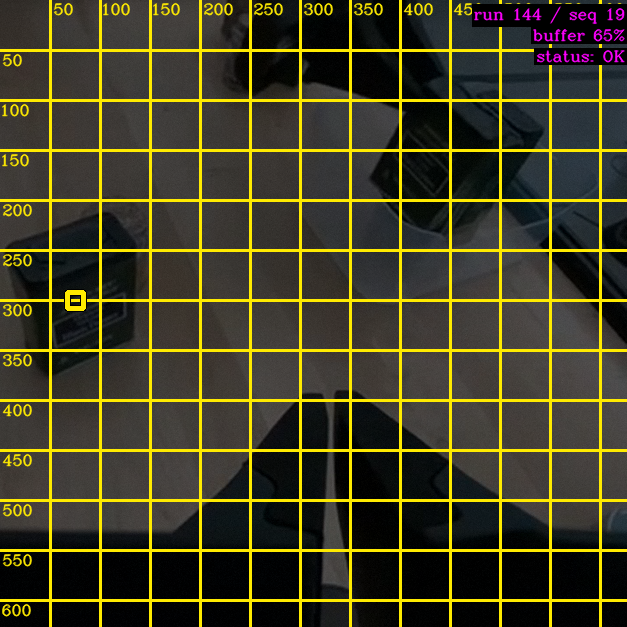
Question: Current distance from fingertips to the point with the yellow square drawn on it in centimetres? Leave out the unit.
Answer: 20.6

